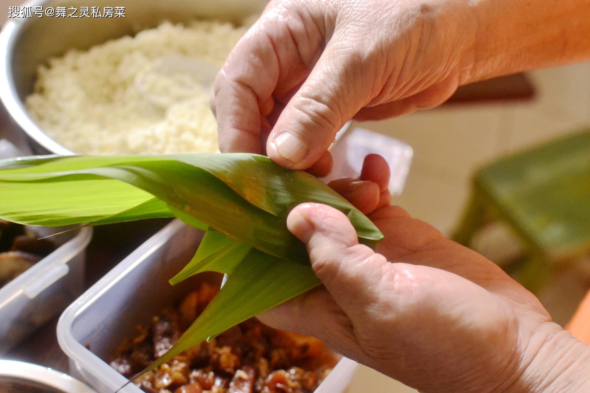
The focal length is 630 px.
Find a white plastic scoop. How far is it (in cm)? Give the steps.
Location: (174, 79)
Endpoints: (135, 87), (218, 70)
Size in pixels = √((218 - 135)² + (87 - 70)²) = 85 px
Physical size ≈ 9.0 cm
Depth = focal length × physical size / size in pixels = 630 × 9.0 / 85 = 66.7 cm
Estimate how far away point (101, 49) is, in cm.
69.3
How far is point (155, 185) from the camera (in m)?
0.315
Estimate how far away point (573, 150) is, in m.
0.743
